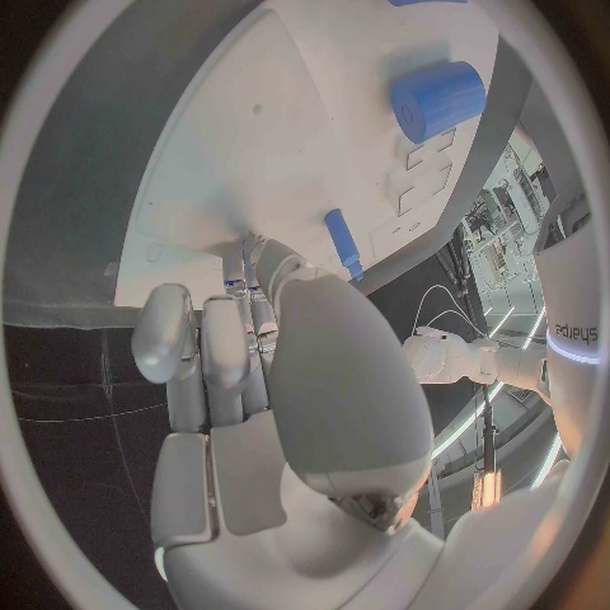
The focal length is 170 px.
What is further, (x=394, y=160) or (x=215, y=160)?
(x=394, y=160)

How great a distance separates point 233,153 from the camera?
75 mm

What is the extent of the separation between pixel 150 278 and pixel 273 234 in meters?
0.123

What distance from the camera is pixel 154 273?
0.409 feet

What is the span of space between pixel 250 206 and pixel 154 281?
4.54 inches

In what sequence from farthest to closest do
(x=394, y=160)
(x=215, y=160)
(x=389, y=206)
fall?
1. (x=389, y=206)
2. (x=394, y=160)
3. (x=215, y=160)

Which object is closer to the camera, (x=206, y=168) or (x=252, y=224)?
(x=206, y=168)

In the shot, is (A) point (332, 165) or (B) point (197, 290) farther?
(B) point (197, 290)

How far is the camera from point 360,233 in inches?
8.10

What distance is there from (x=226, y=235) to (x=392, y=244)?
0.905 ft

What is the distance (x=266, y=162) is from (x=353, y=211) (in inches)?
4.21

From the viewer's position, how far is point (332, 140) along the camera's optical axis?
90 millimetres

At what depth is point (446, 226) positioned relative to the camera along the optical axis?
340 millimetres

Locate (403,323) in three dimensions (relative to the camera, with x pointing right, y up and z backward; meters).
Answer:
(0.457, -0.068, -0.666)

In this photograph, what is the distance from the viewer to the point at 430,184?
12.9 cm

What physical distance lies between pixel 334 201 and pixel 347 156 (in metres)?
0.037

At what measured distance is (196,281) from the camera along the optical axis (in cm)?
16.3

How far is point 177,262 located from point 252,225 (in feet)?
0.245

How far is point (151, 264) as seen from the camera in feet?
0.375

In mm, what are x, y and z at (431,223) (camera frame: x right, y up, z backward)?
(265, 130, -269)

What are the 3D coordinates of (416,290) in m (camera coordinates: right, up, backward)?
(0.518, 0.048, -0.653)

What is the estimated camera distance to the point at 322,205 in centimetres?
13.8

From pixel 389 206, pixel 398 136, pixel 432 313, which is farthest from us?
pixel 432 313
